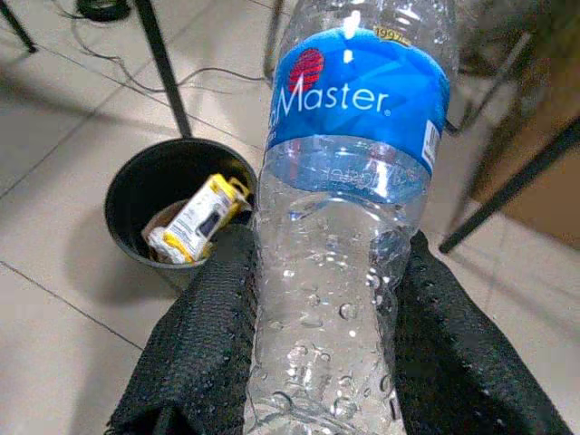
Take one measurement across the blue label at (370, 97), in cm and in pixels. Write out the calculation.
Physical span ~ 4.4 cm
Opposite edges: (275, 82), (447, 109)
Span in the image = sqrt((447 - 275)**2 + (109 - 82)**2) = 174 px
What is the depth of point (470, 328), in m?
0.06
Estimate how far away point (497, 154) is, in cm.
83.7
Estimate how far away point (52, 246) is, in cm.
83.5
